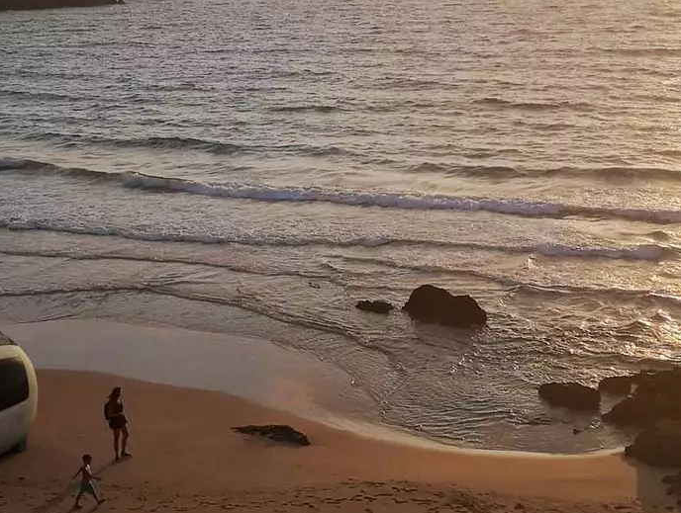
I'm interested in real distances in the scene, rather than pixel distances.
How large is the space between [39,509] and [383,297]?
40.2 feet

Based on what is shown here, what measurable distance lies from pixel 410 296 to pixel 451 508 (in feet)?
33.1

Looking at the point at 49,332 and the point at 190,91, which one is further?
the point at 190,91

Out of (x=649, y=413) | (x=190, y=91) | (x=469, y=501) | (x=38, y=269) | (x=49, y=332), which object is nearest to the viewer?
(x=469, y=501)

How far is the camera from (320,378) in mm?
20920

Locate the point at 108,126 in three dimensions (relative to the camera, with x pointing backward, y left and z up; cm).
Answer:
(-4935, 1069, 600)

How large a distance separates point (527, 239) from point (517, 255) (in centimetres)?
149

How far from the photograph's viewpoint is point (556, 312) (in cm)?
2437

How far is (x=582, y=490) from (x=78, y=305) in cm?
1309

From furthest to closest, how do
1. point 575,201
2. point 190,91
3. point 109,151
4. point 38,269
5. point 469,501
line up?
point 190,91
point 109,151
point 575,201
point 38,269
point 469,501

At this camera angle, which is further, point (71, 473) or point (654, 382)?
point (654, 382)

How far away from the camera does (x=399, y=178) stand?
3768 centimetres

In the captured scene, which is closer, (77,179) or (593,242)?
(593,242)

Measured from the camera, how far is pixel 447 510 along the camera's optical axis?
48.5ft

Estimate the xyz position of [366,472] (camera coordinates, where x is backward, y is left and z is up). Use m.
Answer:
(-16.36, -0.35, -3.14)

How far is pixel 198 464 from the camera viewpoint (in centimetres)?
1655

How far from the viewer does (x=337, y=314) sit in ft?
79.5

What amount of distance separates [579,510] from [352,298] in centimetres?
1086

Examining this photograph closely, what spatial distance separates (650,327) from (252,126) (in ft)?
93.9

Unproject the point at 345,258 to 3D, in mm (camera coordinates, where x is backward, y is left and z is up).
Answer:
(-28426, -109, -29)

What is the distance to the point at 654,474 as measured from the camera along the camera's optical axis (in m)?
16.6

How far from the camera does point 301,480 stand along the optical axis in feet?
52.4

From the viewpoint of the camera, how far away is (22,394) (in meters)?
16.1
